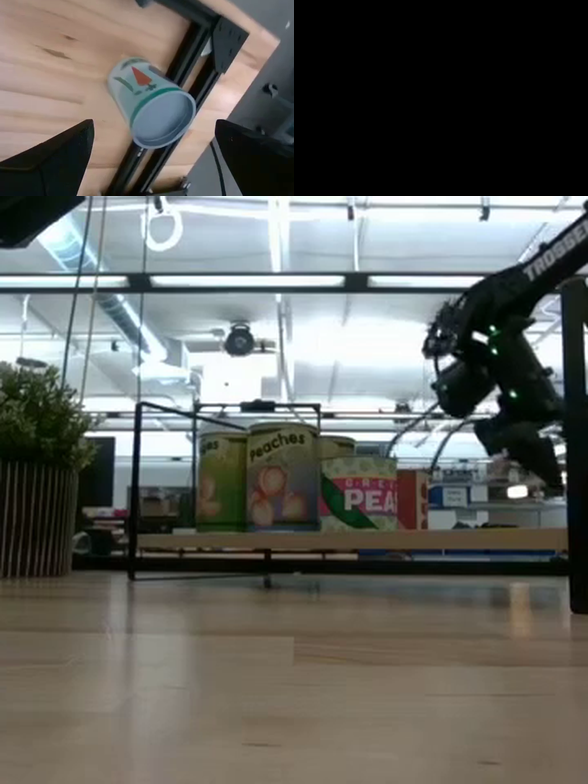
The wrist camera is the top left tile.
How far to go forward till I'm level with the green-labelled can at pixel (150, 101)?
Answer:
That'd be 4.1 cm.
